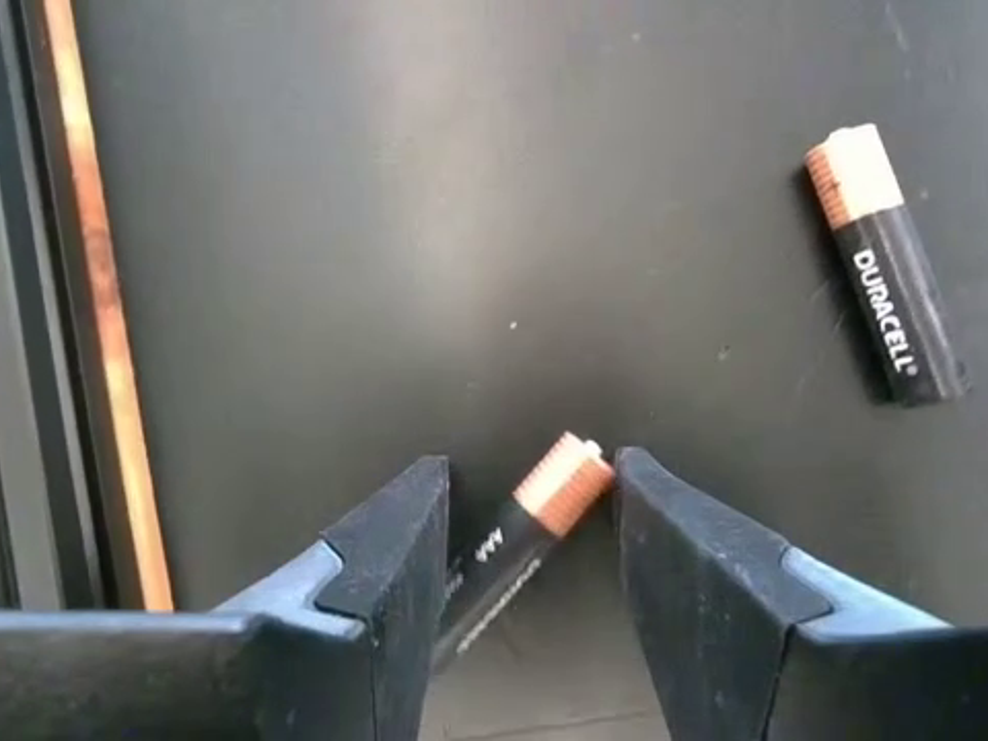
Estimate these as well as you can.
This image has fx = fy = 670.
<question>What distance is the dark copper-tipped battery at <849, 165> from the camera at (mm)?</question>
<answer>Estimated at 99 millimeters.</answer>
